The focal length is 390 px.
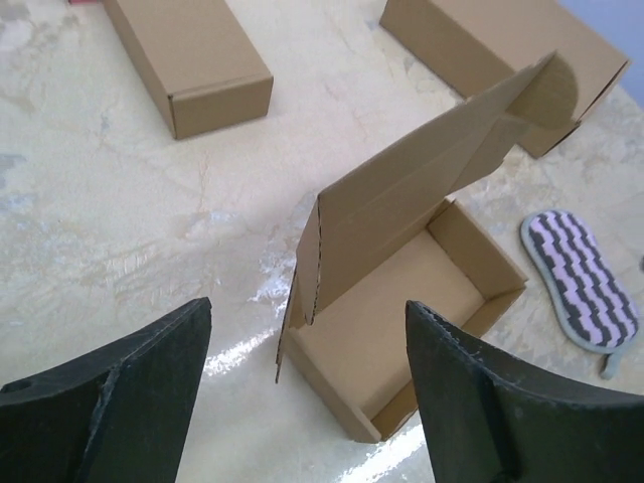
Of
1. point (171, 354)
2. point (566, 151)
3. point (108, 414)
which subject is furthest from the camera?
point (566, 151)

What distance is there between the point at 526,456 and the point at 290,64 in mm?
434

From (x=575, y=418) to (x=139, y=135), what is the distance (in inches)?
14.66

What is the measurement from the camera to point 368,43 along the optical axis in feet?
1.54

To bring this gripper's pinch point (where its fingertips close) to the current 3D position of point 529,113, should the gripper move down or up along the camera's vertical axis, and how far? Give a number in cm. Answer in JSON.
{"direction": "up", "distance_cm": 10.8}

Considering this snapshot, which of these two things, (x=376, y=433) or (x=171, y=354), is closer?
(x=171, y=354)

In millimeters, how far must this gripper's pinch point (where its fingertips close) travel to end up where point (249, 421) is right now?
165

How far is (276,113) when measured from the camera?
0.39m

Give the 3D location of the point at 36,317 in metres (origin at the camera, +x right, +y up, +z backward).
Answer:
(-0.200, -0.050, -0.265)

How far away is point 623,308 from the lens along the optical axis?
37.2 centimetres

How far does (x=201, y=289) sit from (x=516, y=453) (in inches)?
10.62

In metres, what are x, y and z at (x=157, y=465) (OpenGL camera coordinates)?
(-0.045, -0.058, -0.102)

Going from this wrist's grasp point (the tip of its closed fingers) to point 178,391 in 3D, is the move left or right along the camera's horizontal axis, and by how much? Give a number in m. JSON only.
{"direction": "left", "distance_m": 0.036}

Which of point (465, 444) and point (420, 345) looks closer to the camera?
point (465, 444)

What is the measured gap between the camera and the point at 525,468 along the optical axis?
0.06 m

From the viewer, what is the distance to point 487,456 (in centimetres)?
7.5

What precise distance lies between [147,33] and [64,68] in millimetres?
93

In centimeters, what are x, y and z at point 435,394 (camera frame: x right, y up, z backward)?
(3.0, -4.2, -10.9)

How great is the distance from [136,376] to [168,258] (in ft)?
0.75

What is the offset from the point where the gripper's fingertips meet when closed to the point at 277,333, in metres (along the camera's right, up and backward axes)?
(-0.031, -0.044, -0.154)

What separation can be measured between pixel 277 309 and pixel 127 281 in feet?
0.37

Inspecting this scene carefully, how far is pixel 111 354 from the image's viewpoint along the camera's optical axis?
9.2 cm

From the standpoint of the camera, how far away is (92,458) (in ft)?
0.24

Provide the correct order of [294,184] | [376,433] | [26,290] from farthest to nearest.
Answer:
1. [294,184]
2. [26,290]
3. [376,433]

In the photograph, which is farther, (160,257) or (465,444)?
(160,257)

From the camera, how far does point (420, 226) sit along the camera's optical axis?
34.7 centimetres

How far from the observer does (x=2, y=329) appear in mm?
257
